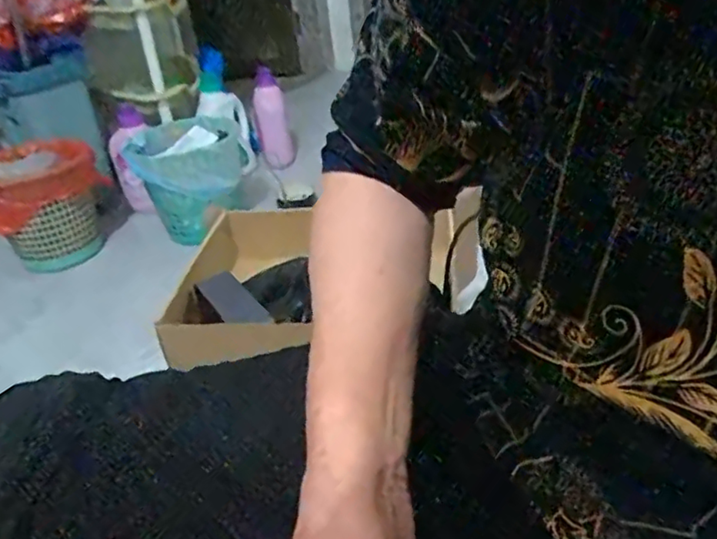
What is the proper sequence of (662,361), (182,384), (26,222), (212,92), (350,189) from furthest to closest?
1. (212,92)
2. (26,222)
3. (182,384)
4. (350,189)
5. (662,361)

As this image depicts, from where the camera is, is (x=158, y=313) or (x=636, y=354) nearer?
(x=636, y=354)

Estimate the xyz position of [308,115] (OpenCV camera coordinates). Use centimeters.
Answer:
(-15.0, -46.3, 181.4)

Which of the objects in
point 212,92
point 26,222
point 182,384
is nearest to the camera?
point 182,384

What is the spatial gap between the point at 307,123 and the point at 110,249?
678 mm

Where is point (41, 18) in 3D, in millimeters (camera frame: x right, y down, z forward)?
(-694, -549, 1319)

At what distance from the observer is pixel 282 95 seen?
70.07 inches

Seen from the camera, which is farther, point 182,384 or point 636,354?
point 182,384

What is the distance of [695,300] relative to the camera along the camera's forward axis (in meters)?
0.233

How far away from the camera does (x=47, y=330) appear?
1.434 meters

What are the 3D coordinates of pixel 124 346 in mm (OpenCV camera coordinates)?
(-651, 215, 1673)

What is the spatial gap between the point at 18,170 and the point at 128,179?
0.240m

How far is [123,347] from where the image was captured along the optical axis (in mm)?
1669

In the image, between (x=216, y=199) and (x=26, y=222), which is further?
(x=216, y=199)

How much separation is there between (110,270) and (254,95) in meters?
0.608

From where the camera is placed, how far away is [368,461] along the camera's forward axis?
0.869ft

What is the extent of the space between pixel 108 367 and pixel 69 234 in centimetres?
47.2

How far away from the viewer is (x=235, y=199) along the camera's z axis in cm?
147.1

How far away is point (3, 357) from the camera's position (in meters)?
1.395

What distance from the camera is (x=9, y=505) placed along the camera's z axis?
375 millimetres

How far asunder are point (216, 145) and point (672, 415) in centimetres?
119.3

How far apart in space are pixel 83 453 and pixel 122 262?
121.7 cm

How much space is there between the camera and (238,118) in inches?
62.57
